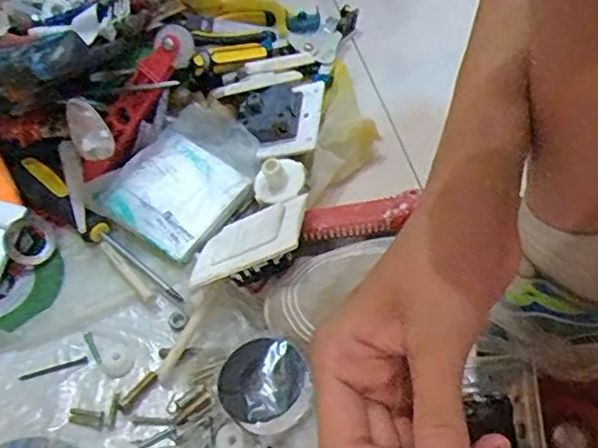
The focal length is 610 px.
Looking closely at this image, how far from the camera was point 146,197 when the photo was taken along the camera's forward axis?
48.9 cm

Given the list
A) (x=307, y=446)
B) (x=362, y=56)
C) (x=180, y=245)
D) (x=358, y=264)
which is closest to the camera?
(x=307, y=446)

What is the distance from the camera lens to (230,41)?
573 millimetres

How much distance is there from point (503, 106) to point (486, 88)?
0.037 feet

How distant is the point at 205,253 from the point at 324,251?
3.48 inches

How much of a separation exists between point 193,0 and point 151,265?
293mm

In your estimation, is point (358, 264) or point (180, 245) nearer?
point (358, 264)

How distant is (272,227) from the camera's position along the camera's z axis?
1.433 ft

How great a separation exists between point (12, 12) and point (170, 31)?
18.8 centimetres

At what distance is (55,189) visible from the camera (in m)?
0.52

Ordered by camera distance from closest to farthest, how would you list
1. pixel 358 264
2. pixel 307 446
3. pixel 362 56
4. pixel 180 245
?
pixel 307 446 → pixel 358 264 → pixel 180 245 → pixel 362 56

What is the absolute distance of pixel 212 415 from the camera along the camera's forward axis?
0.41 meters

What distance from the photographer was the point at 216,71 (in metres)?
0.54

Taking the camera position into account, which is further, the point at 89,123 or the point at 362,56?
the point at 362,56

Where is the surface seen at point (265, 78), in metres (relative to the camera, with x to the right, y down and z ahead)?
(-0.029, -0.129, 0.541)

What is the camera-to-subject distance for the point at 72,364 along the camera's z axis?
17.44 inches

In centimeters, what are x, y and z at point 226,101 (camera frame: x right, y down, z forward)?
(-6.1, -10.4, 51.8)

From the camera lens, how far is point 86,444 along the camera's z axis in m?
0.40

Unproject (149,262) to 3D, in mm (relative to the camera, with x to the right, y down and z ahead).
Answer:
(-117, 30, 481)

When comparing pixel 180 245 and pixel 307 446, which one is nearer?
pixel 307 446

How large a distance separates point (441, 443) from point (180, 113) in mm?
379

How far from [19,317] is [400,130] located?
1.119ft

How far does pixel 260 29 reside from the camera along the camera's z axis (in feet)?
2.01
